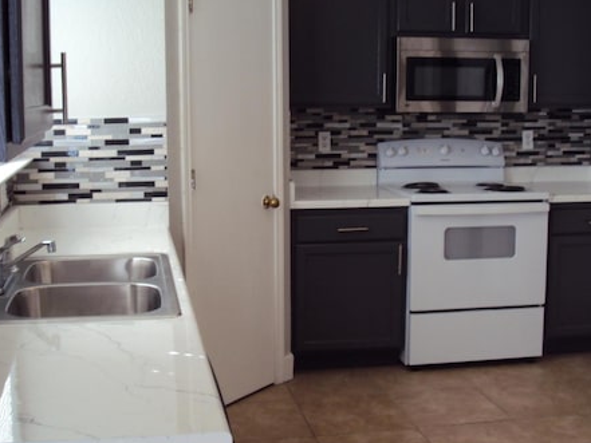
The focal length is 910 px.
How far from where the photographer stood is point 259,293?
414 centimetres

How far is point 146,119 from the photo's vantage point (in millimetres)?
3582

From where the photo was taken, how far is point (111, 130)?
11.7 ft

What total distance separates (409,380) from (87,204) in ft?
5.94

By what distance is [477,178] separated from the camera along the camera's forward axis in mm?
5050

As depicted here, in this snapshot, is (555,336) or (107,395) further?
(555,336)

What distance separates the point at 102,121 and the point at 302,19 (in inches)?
52.2

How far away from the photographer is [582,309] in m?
4.73

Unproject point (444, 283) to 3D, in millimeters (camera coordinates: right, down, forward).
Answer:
(732, 304, 4492)

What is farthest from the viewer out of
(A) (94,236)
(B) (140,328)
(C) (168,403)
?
(A) (94,236)

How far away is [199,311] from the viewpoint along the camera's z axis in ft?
12.6

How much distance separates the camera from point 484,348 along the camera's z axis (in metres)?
4.59

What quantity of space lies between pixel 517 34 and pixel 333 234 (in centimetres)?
145

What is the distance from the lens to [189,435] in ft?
4.76

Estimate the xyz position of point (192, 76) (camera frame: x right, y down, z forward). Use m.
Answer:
(-0.42, -0.59, 3.70)

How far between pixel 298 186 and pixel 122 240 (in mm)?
1678

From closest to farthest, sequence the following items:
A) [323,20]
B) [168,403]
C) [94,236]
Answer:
[168,403] < [94,236] < [323,20]

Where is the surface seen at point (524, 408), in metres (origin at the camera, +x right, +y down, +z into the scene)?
(1.01, 0.83, 4.04)

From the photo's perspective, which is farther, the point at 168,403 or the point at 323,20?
the point at 323,20

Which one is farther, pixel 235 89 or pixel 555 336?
pixel 555 336

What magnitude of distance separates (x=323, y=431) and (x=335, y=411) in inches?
9.2

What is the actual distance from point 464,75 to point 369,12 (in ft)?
1.96

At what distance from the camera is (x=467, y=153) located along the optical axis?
5.02m
